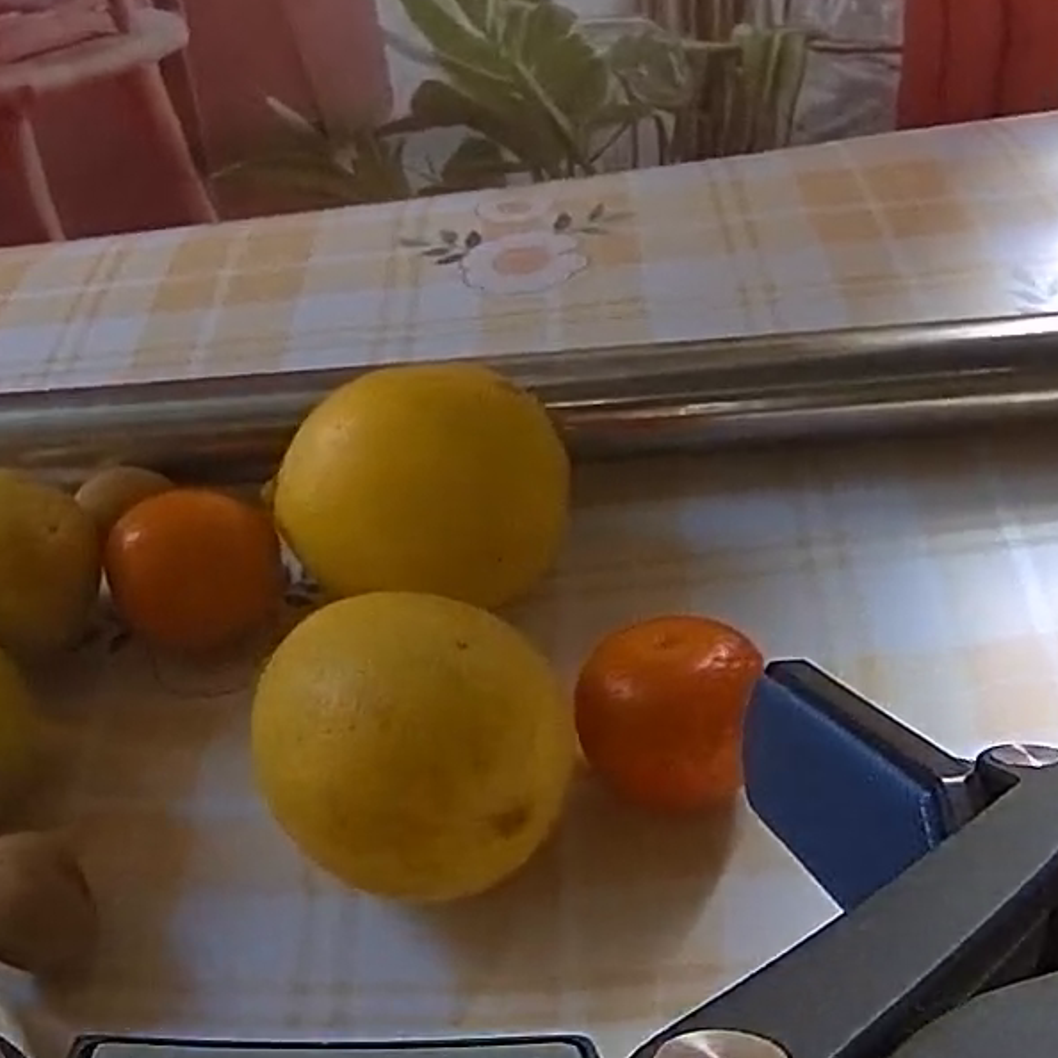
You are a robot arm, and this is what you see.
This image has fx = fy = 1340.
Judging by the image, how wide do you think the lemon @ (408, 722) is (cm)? 5.7 centimetres
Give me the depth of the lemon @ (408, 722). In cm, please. 21.4 centimetres
